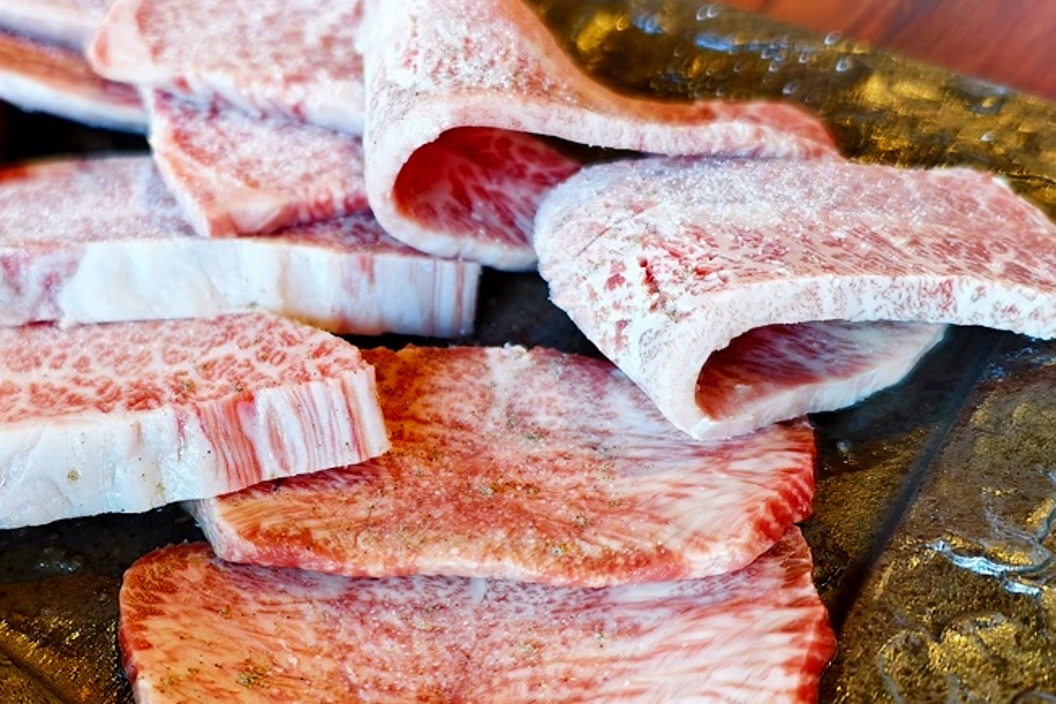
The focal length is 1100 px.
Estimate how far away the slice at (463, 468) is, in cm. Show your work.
Edge pixels: (191, 504), (791, 528)
Actual size ≈ 9.7 cm
Size in the image = √((791 − 191)² + (528 − 504)²) = 600 px
Distance from the camera = focal length × actual size / size in the image = 1100 × 9.7 / 600 = 17.8 cm
